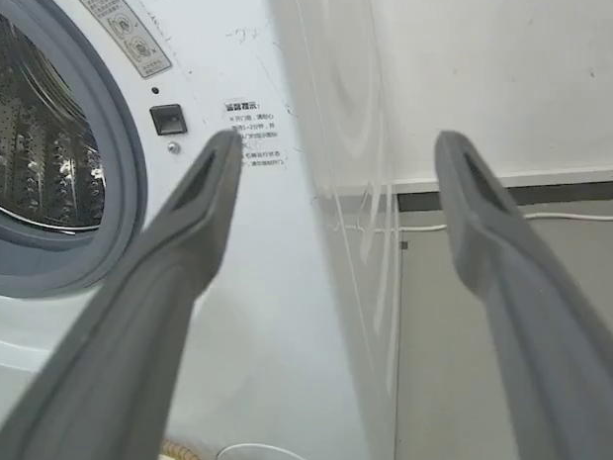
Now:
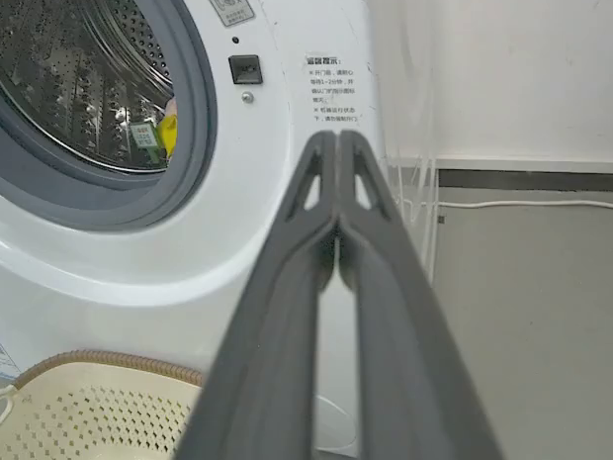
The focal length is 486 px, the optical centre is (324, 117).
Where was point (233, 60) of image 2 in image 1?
[155, 111]
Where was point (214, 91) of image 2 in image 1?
[139, 143]
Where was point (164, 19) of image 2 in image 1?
[80, 74]
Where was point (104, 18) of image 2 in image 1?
[36, 72]
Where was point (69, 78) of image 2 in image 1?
[8, 135]
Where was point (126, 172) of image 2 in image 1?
[69, 231]
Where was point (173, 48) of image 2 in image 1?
[92, 104]
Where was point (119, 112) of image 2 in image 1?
[63, 165]
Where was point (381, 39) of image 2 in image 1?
[299, 79]
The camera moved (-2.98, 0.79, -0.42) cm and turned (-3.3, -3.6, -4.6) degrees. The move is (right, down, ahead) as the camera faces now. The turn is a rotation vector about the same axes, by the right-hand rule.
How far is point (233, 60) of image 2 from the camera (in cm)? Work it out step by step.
Match in image 1: (155, 111)
Lens distortion: small
Corrected for the turn = (155, 111) rotated by (3.3, 3.6, 4.6) degrees = (190, 71)
Parallax in x = 190 - 233 = -43 px
Pixels from centre = 190 - 324 = -134 px
Depth = (focal length · move right - pixels from centre · move ahead) / parallax = (486 · (-2.98) - (-134) · (-0.42)) / (-43) = (-1448.28 - 56.28) / (-43) = -1504.56 / (-43) = 35.0 cm
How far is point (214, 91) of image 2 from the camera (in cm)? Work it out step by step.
Match in image 1: (139, 143)
Lens distortion: small
Corrected for the turn = (139, 143) rotated by (3.3, 3.6, 4.6) degrees = (173, 101)
Parallax in x = 173 - 214 = -41 px
Pixels from centre = 173 - 324 = -151 px
Depth = (focal length · move right - pixels from centre · move ahead) / parallax = (486 · (-2.98) - (-151) · (-0.42)) / (-41) = (-1448.28 - 63.42) / (-41) = -1511.7 / (-41) = 36.9 cm
